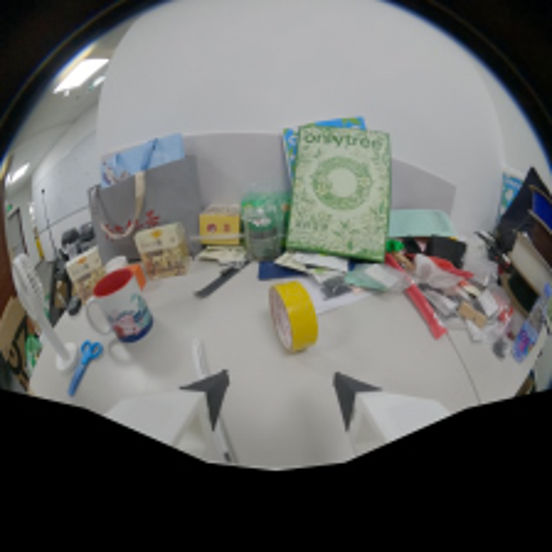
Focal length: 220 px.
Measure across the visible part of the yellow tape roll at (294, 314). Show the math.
Physical size ≈ 7.6 cm
Opposite edges: (284, 285), (305, 348)
Size in the image = sqrt((305 - 284)^2 + (348 - 285)^2) = 66 px
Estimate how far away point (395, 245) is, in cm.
41.3
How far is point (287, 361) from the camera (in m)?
0.256
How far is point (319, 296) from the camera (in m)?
0.360
